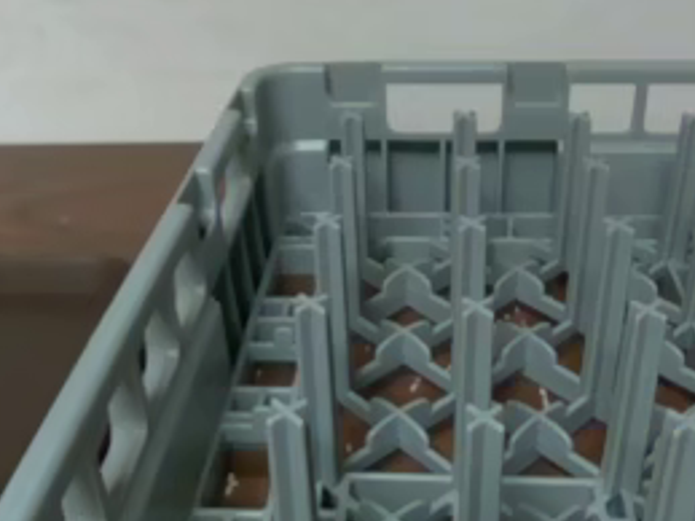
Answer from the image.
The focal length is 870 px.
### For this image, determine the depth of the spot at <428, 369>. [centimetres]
about 38.0 cm

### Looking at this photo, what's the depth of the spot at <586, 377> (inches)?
about 14.0 in

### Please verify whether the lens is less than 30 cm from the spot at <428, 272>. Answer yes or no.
no

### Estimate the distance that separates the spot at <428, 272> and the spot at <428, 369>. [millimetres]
about 73 mm

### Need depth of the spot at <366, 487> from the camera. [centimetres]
about 32.4 cm

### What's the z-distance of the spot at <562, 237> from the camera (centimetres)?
about 44.8 cm

